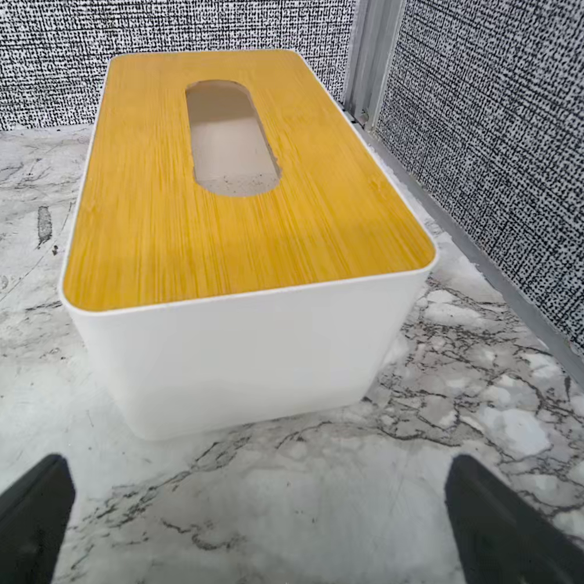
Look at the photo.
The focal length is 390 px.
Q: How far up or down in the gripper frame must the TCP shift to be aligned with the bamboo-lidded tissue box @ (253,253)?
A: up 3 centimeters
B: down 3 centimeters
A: A: up 3 centimeters
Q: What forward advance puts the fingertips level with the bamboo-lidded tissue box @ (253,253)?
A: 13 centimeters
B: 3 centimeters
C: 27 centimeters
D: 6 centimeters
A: D: 6 centimeters
